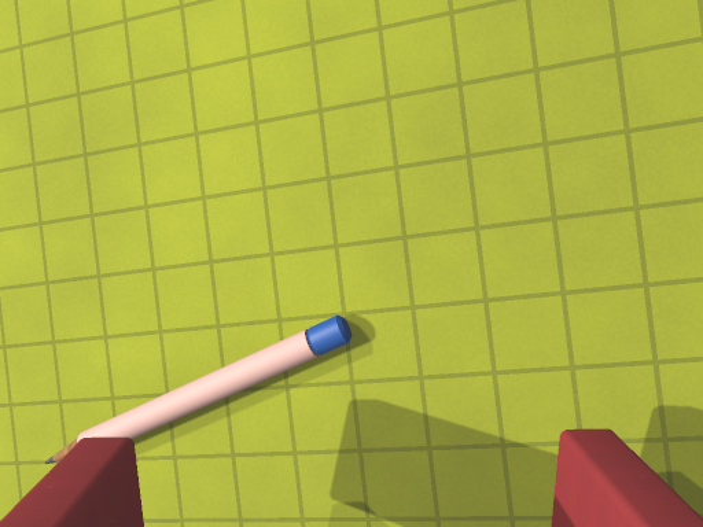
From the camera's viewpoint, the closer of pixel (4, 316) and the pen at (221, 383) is the pen at (221, 383).
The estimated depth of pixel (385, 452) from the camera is 0.115 meters.
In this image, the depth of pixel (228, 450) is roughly 0.124 meters.
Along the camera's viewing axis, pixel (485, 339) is 0.110 meters out.
